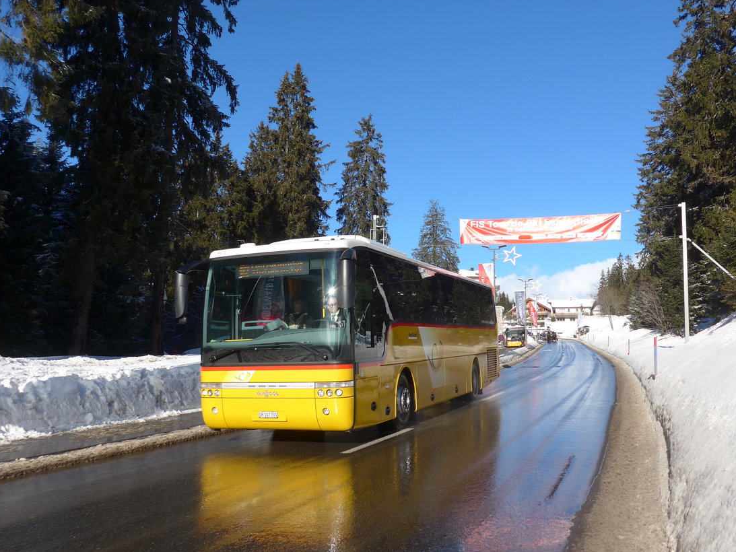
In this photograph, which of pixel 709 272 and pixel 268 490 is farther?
pixel 709 272

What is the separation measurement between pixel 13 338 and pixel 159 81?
1399 cm

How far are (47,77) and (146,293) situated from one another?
24315 mm

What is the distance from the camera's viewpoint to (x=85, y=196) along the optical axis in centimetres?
2377

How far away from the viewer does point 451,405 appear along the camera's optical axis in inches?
612

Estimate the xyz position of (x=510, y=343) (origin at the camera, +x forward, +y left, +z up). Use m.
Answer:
(62.54, -14.99, -7.12)

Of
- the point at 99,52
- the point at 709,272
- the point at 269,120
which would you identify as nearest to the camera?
the point at 99,52

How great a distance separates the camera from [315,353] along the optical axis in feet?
29.1

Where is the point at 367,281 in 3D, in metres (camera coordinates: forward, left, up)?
(10.01, 0.01, -0.09)

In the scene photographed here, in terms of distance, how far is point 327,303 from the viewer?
909 centimetres

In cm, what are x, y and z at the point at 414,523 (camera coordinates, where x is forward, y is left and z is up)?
(557, -44, -233)

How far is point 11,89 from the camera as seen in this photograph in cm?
1757

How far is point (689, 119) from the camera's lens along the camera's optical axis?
3247 centimetres

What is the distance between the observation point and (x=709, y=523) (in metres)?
4.46

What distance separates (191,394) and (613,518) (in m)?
10.3

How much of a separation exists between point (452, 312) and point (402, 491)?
8.59 meters

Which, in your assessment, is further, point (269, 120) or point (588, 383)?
point (269, 120)

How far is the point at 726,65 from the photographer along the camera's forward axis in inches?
1266

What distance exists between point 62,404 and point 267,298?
180 inches

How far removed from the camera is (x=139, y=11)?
23.9 meters

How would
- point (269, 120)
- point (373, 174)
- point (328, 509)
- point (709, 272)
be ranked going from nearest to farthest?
point (328, 509) → point (709, 272) → point (269, 120) → point (373, 174)

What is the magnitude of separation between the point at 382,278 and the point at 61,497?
6066mm

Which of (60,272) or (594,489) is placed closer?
(594,489)
